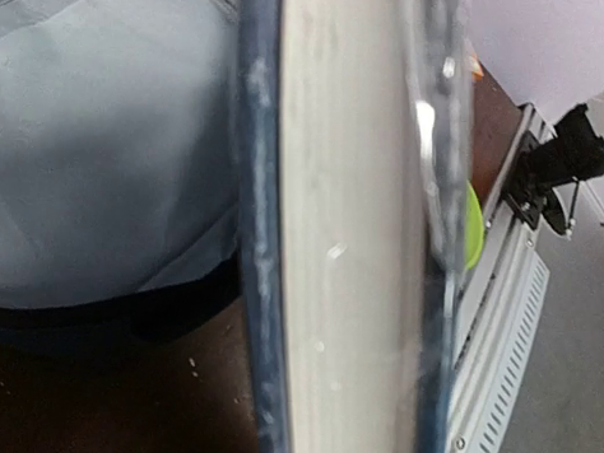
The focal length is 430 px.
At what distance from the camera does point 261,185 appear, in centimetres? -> 5.4
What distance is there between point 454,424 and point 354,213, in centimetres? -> 31.9
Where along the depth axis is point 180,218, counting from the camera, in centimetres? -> 22.2
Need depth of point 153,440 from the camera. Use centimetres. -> 20.5
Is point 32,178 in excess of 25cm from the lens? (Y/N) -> N
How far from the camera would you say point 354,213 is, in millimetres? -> 55
